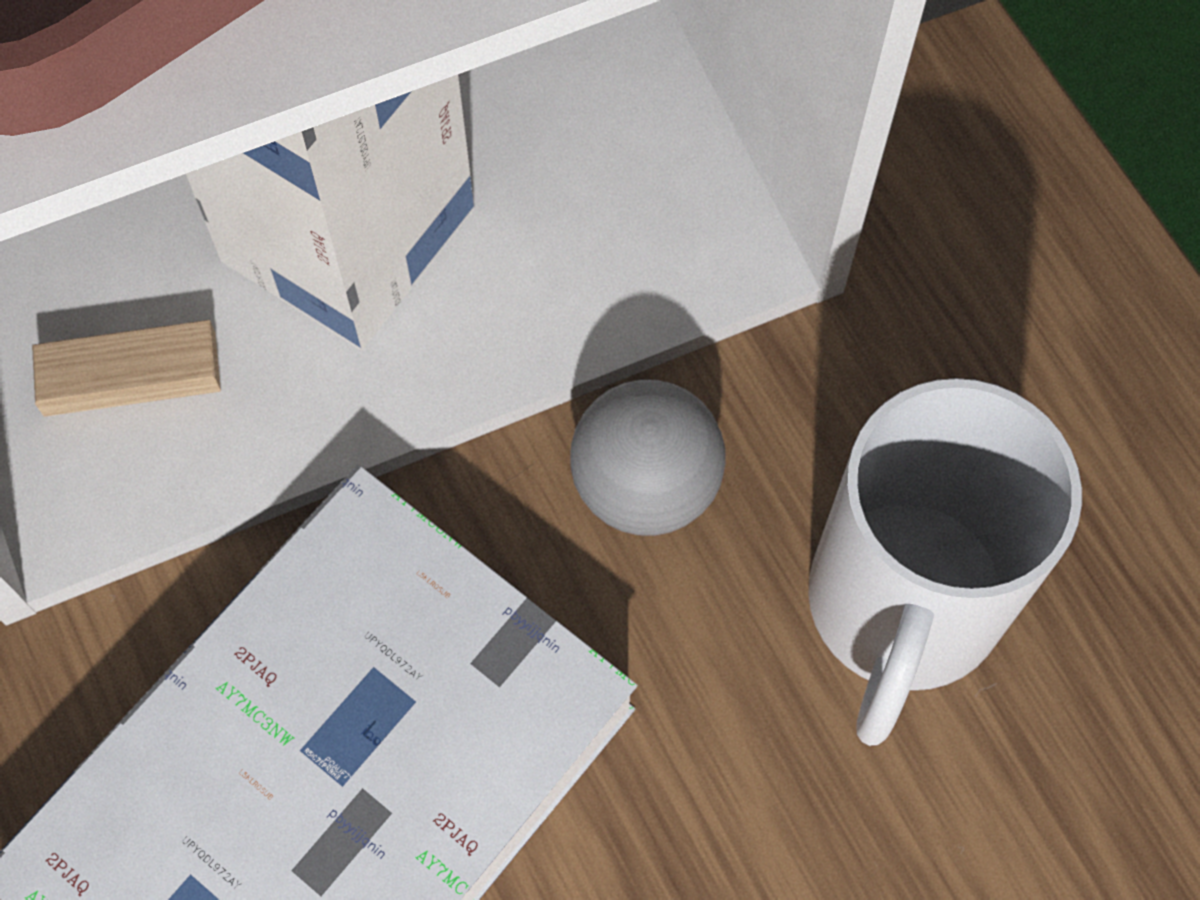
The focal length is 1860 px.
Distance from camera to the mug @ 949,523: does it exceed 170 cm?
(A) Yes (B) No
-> (B)
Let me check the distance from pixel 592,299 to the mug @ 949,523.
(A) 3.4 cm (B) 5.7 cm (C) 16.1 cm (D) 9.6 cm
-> (C)
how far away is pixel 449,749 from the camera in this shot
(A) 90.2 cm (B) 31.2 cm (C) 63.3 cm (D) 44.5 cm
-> (C)
